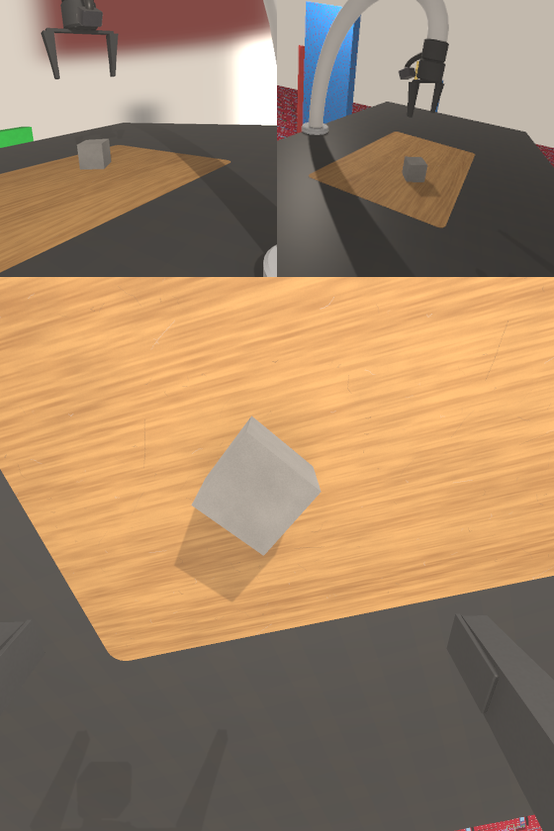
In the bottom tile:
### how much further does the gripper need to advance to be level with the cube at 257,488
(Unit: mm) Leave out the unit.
129

